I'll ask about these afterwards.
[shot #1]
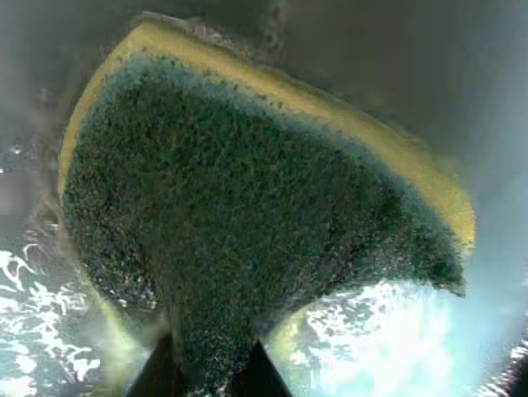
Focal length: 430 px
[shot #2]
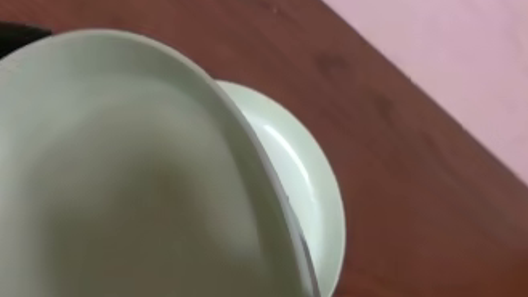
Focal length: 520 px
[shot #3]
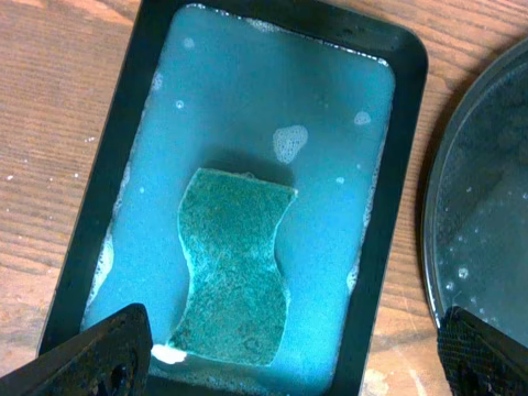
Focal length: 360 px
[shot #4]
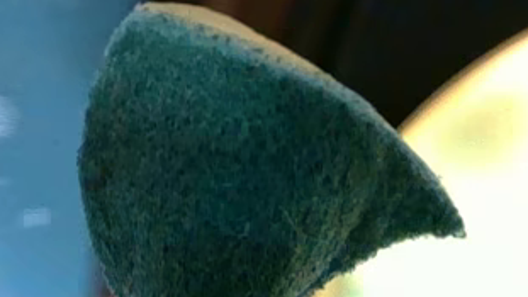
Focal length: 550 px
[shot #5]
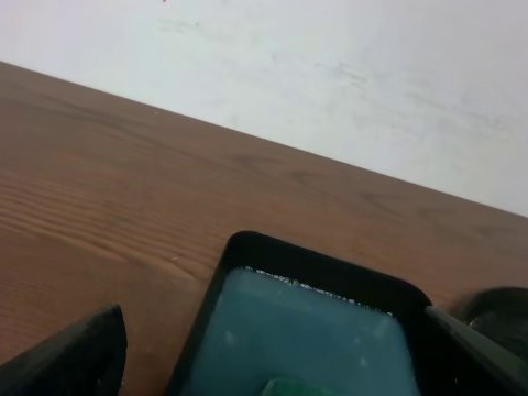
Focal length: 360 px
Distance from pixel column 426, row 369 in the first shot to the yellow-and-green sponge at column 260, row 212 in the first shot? Estimated: 2.4 in.
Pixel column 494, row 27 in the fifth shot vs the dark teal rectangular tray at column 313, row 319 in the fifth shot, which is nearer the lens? Going with the dark teal rectangular tray at column 313, row 319 in the fifth shot.
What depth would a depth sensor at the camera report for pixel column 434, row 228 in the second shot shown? Depth: 21.0 in.
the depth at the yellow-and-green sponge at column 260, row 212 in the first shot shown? About 3.1 in.
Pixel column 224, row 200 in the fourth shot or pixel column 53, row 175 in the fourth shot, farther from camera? I'd go with pixel column 53, row 175 in the fourth shot.
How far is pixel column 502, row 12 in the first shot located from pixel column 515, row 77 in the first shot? About 0.5 in, straight-line.
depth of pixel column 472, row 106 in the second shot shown Close to 25.0 in.
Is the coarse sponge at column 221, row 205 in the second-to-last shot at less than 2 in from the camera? No.
